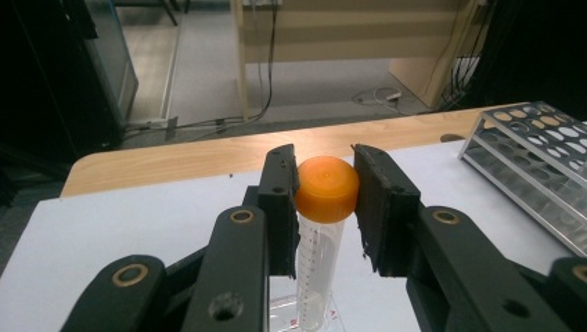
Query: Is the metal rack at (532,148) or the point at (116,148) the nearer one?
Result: The nearer one is the metal rack at (532,148).
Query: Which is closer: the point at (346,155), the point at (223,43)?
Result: It looks like the point at (346,155) is nearer.
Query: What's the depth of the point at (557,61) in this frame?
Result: Its depth is about 1.07 m.
